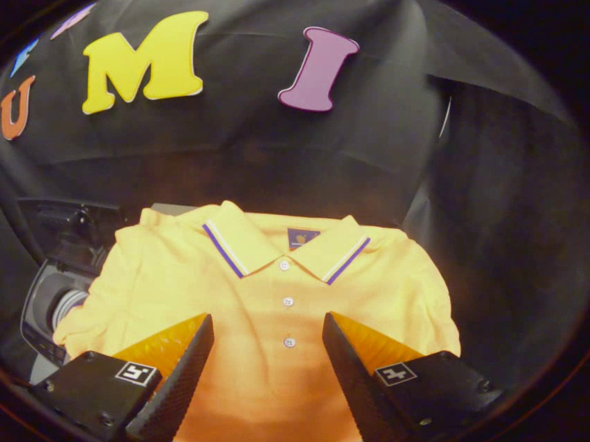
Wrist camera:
Depth order question: does the surface at (407, 251) come after the surface at (316, 136) going away from the camera? Yes or no?
no

Say the depth of the surface at (274, 150).
It's about 550 mm away.

How much distance separates the camera from the surface at (414, 309)?
161 mm, roughly.

